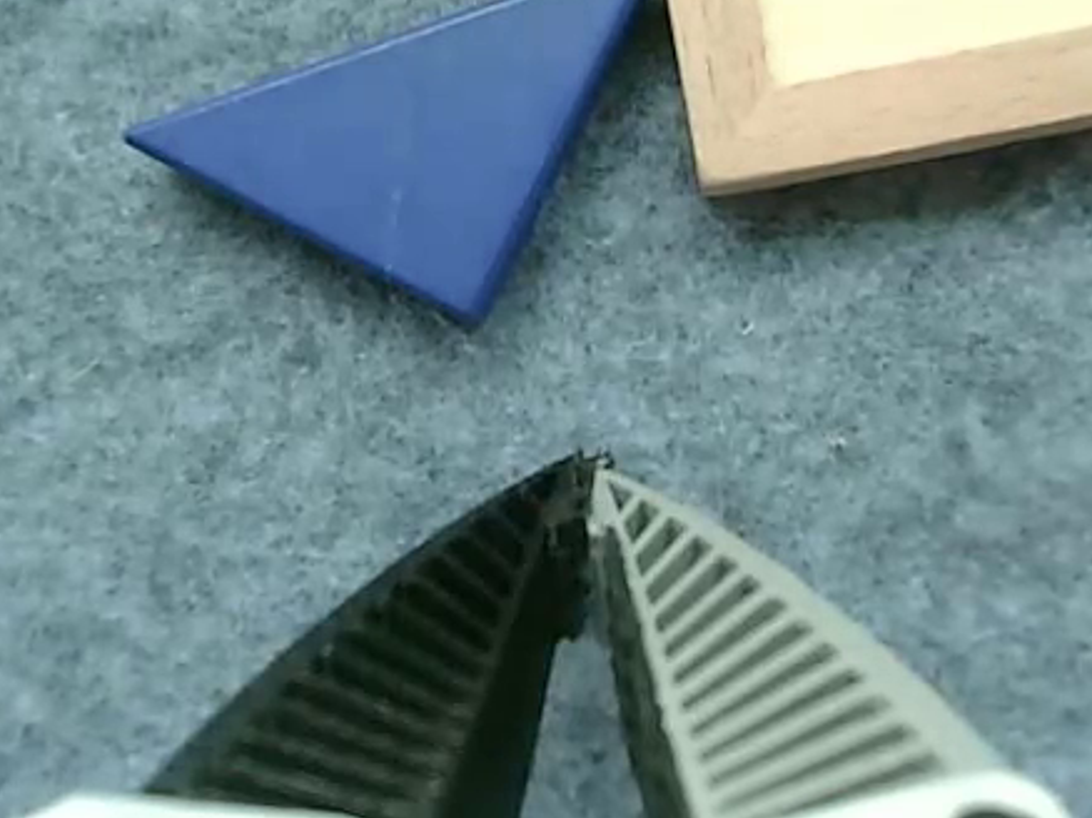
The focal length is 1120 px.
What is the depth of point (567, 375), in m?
0.135
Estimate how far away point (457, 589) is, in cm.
10.6
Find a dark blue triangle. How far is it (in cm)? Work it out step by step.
Position in the image: (410, 150)
Edges: (389, 40), (484, 316)
Apparent span = sqrt((484 - 389)^2 + (316 - 40)^2) = 292 px
Actual span: about 3.3 cm
Distance = focal length * actual span / apparent span = 1120 * 3.3 / 292 = 12.7 cm
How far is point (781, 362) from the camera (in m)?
0.133
